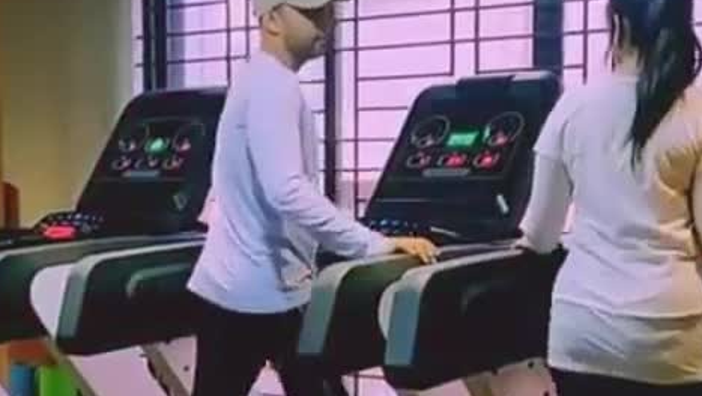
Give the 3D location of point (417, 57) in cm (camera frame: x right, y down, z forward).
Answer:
(21, -44, 402)

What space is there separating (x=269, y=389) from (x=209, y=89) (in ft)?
3.99

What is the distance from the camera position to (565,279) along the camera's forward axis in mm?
2158

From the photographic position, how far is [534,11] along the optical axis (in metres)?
3.72

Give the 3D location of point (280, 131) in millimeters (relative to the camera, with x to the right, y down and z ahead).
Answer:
(-141, -132, 2585)

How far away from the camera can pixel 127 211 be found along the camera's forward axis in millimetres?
3541

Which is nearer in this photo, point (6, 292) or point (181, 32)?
point (6, 292)

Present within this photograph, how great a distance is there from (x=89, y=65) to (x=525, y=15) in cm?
176

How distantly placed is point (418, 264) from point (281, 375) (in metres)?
0.46

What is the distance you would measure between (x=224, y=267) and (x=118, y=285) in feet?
1.08

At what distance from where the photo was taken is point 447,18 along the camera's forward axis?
3.94m

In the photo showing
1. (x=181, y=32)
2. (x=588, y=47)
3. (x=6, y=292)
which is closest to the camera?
(x=6, y=292)

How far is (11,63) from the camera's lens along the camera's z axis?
466cm

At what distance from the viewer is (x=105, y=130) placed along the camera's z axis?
4.72 meters

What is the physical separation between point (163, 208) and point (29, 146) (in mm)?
1378

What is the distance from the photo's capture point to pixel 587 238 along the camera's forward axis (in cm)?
212

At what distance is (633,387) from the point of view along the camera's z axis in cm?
211

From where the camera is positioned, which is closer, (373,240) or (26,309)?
(373,240)

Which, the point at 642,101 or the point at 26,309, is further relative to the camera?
the point at 26,309

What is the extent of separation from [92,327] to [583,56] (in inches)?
63.0

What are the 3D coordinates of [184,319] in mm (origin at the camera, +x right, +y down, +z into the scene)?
(-405, 296, 3143)

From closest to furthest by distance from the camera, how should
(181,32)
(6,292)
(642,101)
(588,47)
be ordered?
(642,101) < (6,292) < (588,47) < (181,32)

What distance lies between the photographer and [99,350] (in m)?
2.92
